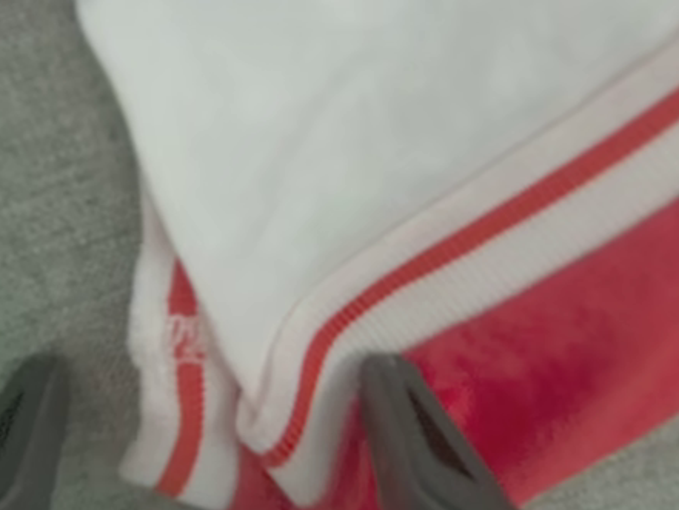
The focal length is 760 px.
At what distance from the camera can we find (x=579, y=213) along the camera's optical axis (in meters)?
0.106

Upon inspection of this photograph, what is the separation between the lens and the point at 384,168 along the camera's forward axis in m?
0.098

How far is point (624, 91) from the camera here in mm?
105

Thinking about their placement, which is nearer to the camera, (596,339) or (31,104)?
(31,104)

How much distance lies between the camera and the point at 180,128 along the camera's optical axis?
0.290 feet

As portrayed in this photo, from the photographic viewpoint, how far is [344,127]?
0.095 m

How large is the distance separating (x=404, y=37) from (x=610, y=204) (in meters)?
0.035

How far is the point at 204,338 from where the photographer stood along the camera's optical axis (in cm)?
9.4

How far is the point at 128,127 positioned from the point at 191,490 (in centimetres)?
4.8

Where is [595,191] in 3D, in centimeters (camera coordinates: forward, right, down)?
(10.6, 3.2, -0.8)

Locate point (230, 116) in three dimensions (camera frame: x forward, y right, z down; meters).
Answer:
(0.090, -0.013, -0.017)

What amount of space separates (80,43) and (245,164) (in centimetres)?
2.4

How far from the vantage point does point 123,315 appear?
0.090 m

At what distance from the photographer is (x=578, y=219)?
4.18 inches

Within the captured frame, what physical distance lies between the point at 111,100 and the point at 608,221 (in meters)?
0.066

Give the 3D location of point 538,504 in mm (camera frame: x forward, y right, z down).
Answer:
(117, 30, 37)

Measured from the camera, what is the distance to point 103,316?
9.0 cm

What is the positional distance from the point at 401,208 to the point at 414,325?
0.016 m

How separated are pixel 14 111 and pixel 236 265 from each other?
0.032 meters
